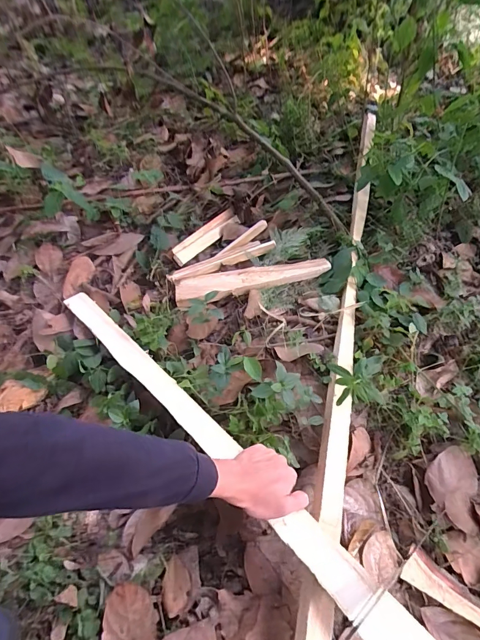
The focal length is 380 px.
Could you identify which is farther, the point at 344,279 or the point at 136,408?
the point at 344,279

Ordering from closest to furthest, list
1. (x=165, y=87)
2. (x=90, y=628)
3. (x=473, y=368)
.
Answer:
(x=90, y=628) < (x=473, y=368) < (x=165, y=87)

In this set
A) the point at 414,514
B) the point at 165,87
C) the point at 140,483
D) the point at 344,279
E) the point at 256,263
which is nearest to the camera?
the point at 140,483

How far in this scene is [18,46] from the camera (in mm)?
1814

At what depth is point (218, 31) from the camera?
1.342 meters

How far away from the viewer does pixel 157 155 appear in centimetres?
103.5

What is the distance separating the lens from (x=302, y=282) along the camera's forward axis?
0.836 meters

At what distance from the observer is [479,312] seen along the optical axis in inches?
30.78

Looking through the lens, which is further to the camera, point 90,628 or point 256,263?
point 256,263

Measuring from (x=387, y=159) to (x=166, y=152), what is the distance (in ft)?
2.188

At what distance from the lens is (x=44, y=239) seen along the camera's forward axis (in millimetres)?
897

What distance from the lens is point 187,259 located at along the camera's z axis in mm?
909

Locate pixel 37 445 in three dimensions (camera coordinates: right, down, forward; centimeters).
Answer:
(-16.9, 10.5, 31.2)

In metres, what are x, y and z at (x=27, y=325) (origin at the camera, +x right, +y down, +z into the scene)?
(-0.437, 0.011, 0.770)

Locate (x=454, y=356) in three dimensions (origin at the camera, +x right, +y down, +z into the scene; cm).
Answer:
(41.2, 7.0, 72.1)

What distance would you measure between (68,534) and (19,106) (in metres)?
1.680

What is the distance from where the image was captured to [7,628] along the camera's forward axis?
18.68 inches

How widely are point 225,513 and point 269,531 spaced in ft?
0.239

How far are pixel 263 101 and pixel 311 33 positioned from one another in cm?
37.2

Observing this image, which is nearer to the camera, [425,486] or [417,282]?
[425,486]

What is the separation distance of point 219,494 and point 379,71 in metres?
1.730

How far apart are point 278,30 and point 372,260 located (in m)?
1.280

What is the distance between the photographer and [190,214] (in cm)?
100.2
